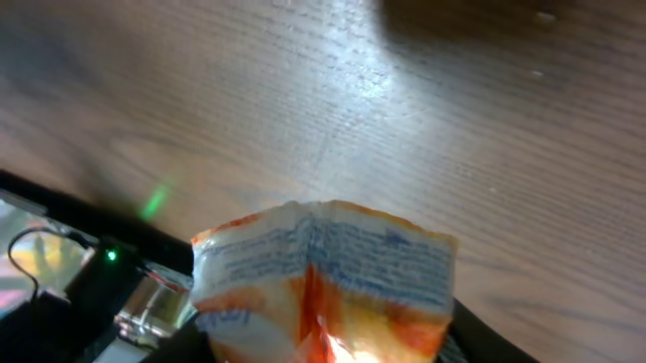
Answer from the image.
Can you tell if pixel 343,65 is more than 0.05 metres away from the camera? Yep.
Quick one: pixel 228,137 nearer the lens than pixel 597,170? Nope.
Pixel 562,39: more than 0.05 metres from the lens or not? Yep.
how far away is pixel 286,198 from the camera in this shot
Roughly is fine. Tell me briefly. I'd estimate 0.21 metres.
